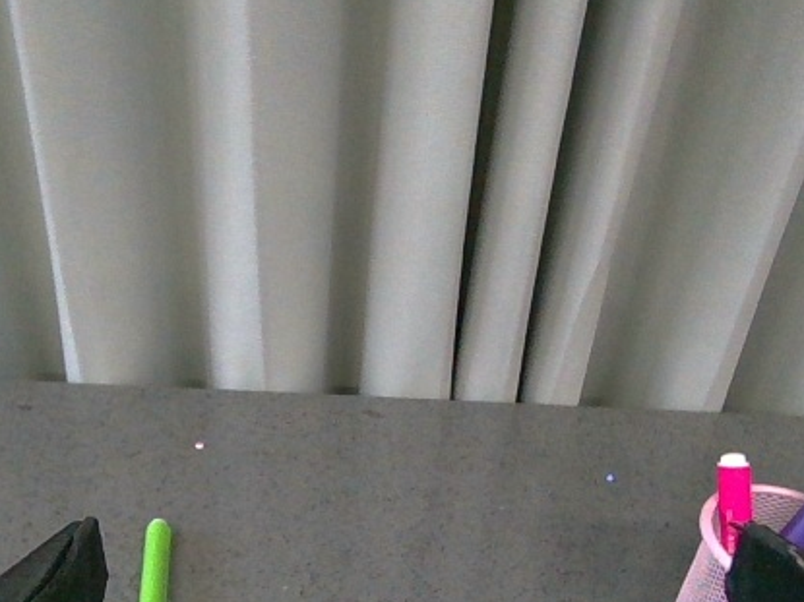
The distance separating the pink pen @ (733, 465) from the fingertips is 12.8 in.
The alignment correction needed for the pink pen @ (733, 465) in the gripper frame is 7.2 in to the right and 5.8 in down.
